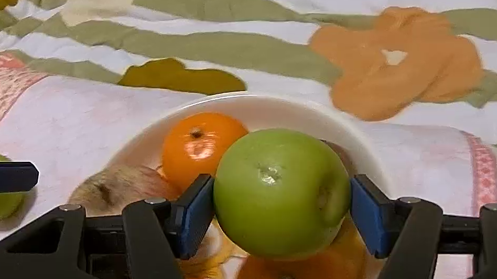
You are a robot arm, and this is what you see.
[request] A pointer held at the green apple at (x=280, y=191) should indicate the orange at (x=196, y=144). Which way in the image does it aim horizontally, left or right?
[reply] left
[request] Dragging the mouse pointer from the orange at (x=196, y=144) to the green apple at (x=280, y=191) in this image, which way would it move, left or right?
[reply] right
